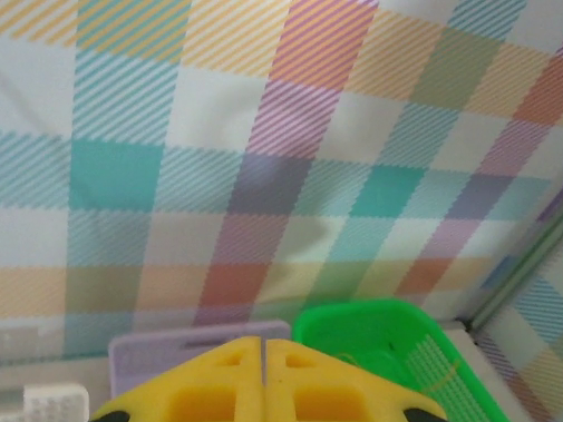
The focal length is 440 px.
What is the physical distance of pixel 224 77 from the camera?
410mm

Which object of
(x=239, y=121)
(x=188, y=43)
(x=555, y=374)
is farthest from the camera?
(x=555, y=374)

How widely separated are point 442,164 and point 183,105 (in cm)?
36.0

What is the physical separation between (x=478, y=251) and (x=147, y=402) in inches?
31.61

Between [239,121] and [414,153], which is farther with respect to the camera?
[414,153]

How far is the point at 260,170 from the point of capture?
0.499 metres

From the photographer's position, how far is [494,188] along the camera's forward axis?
673 mm

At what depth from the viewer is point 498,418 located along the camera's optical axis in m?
0.617

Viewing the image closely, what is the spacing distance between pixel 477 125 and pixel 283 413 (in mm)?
580

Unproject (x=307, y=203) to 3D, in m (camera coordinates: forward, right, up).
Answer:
(0.559, 0.032, 0.010)

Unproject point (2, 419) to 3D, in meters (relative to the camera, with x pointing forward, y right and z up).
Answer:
(0.463, -0.302, -0.226)

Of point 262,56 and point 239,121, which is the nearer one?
point 262,56

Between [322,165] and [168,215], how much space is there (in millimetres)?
190

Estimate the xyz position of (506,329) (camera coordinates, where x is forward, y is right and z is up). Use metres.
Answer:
(0.883, 0.442, -0.232)

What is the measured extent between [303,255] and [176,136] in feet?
0.895

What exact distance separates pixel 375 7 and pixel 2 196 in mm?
405

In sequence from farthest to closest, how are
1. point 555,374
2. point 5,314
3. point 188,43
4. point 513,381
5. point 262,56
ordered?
1. point 513,381
2. point 555,374
3. point 5,314
4. point 262,56
5. point 188,43

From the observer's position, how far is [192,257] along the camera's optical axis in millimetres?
556

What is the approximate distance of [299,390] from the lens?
0.072 meters

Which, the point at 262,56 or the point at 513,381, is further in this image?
the point at 513,381

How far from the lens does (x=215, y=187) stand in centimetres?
49.4

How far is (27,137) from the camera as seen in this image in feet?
1.258

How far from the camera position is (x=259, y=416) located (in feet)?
0.207
